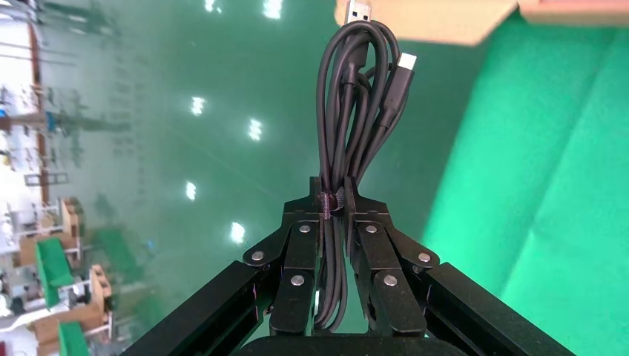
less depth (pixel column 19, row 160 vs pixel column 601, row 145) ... Pixel column 601, row 145
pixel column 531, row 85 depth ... 13.8 inches
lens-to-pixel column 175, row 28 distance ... 33.7 inches
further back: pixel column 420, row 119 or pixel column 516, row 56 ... Pixel column 420, row 119
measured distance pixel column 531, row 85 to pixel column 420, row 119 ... 5.1 inches
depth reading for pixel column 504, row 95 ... 14.5 inches
